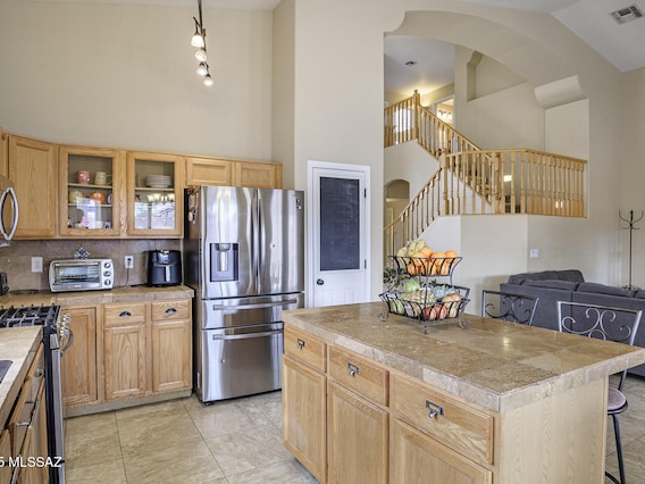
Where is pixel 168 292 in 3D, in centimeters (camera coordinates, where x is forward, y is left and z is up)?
(364, 131, -43)

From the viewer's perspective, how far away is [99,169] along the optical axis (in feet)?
12.4

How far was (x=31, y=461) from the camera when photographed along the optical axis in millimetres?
1622

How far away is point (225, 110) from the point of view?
14.7 ft

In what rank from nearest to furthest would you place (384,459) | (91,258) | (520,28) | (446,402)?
(446,402), (384,459), (91,258), (520,28)

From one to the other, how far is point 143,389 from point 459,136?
21.8 feet

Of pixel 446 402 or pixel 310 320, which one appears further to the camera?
pixel 310 320

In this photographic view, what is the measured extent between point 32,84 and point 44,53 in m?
0.30

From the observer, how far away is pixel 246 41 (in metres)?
4.58

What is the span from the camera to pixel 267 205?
3.82 metres

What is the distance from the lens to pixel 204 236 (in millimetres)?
3541

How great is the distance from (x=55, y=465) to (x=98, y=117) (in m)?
2.99

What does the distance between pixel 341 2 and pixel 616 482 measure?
4.49 meters

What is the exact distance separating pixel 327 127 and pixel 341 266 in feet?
4.63

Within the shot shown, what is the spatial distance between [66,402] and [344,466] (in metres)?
2.42

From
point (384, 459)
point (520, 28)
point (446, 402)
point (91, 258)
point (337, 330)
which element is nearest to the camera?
point (446, 402)

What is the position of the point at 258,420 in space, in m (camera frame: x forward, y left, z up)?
(3.28, 0.49, -1.37)

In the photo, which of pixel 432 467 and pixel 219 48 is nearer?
pixel 432 467

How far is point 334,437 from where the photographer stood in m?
2.09

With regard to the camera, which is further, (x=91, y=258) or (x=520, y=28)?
(x=520, y=28)

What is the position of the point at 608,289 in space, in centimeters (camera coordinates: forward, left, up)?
(415, -279, -46)

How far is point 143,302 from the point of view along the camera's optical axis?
3545 millimetres

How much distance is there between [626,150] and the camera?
7.26 meters
